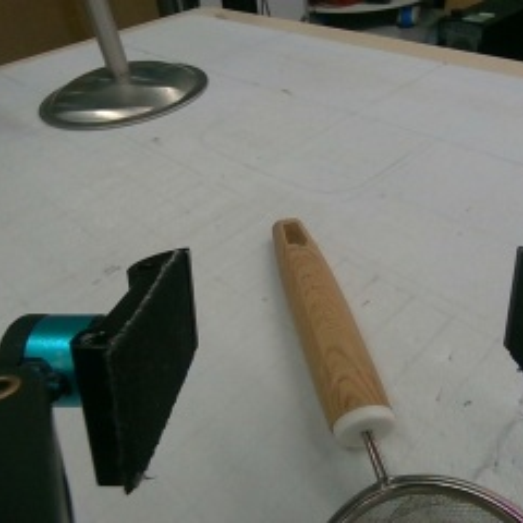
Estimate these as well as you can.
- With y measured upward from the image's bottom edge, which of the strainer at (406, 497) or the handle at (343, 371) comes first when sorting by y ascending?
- the strainer
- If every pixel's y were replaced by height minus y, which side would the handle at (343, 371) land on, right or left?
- right
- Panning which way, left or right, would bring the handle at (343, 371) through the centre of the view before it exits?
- right
